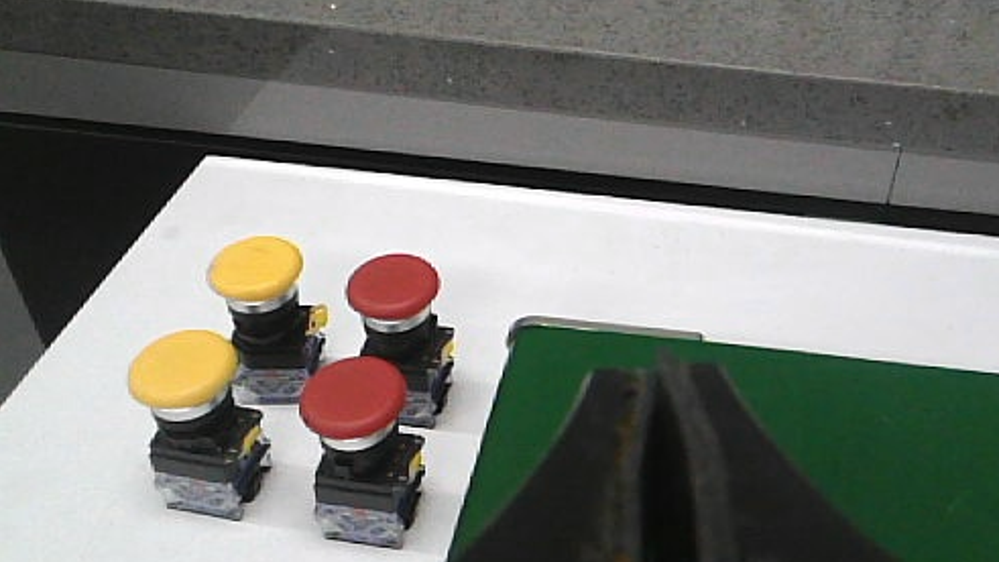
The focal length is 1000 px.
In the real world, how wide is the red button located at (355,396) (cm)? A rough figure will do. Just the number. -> 4
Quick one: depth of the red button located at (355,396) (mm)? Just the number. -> 368
